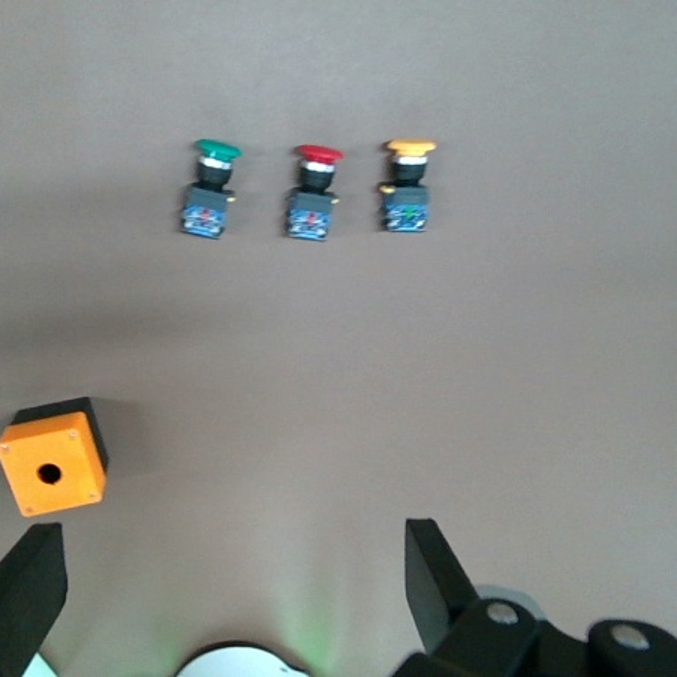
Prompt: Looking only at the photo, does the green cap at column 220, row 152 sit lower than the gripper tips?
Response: no

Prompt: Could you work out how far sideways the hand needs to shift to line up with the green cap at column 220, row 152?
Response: left: 0.028 meters

